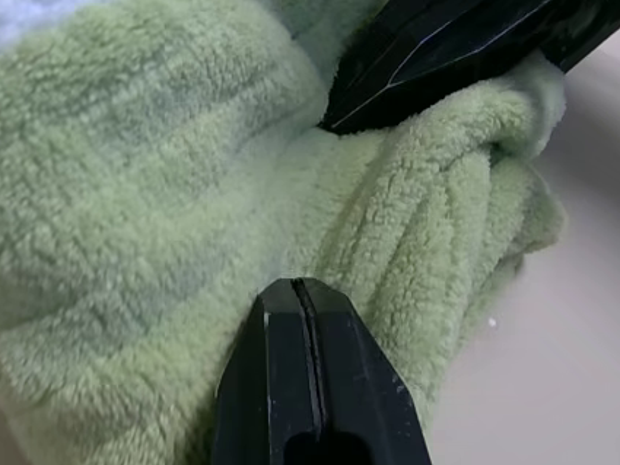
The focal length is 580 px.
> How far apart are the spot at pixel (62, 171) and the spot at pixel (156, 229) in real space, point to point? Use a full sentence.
The segment joining the spot at pixel (62, 171) and the spot at pixel (156, 229) has a length of 0.7 inches.
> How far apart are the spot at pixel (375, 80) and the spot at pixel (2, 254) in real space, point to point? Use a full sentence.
The segment joining the spot at pixel (375, 80) and the spot at pixel (2, 254) has a length of 3.5 inches.
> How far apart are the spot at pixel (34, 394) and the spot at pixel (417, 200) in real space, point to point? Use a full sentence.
The segment joining the spot at pixel (34, 394) and the spot at pixel (417, 200) has a length of 3.2 inches.
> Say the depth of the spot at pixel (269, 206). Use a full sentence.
The z-distance from the camera to the spot at pixel (269, 206) is 4.5 inches.
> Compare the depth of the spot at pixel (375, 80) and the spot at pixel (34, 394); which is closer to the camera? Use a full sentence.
Between the spot at pixel (375, 80) and the spot at pixel (34, 394), the one that comes first in depth is the spot at pixel (34, 394).
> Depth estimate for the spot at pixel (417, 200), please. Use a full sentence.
The spot at pixel (417, 200) sits 4.9 inches from the camera.
